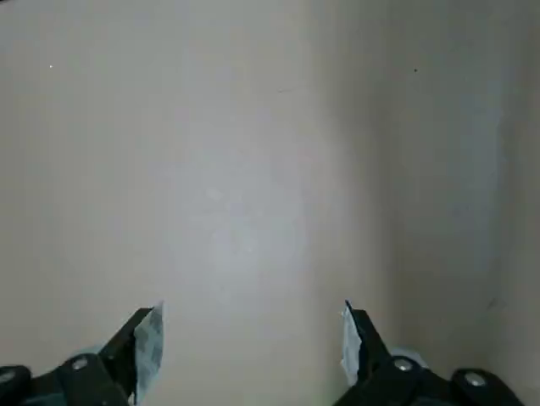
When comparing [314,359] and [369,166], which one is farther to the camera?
[314,359]

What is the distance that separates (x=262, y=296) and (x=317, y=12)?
0.450 meters

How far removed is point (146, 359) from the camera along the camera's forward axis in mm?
128

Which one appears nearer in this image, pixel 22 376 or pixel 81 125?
pixel 22 376

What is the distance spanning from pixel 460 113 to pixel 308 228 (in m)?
0.282

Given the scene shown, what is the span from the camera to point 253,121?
503mm

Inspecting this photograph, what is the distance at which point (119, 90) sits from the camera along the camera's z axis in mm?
510

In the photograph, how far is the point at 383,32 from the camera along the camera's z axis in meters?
0.460

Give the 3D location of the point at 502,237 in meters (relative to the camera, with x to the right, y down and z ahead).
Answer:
(0.365, 0.054, 0.509)

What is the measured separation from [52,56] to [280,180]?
0.398m

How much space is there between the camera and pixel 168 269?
0.573 m

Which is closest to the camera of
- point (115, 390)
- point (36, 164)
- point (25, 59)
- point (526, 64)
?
point (115, 390)

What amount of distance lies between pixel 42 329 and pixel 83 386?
692mm

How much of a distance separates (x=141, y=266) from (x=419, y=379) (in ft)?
1.835

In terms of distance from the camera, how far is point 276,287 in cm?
56.3

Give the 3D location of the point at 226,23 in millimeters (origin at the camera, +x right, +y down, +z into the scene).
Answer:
(-62, -258, 475)

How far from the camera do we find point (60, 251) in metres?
0.584

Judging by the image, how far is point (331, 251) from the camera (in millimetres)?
540

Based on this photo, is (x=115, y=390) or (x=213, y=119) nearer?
(x=115, y=390)

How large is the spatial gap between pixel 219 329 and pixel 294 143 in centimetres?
35.4

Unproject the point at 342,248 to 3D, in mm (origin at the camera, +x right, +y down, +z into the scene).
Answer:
(118, 74, 537)

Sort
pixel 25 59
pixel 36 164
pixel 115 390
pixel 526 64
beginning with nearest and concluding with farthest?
pixel 115 390, pixel 526 64, pixel 25 59, pixel 36 164

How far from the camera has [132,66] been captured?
50.0 centimetres
